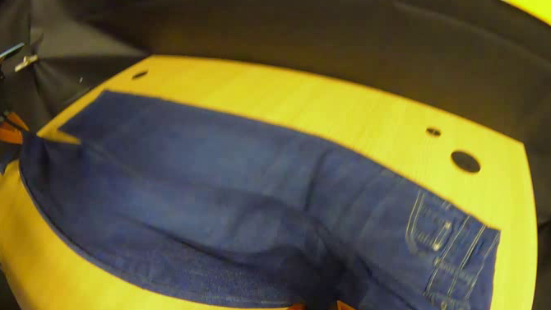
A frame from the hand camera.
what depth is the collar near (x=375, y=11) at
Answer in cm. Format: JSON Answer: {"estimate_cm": null}
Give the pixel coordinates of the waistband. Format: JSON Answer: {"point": [457, 258]}
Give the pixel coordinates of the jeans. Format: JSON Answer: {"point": [247, 217]}
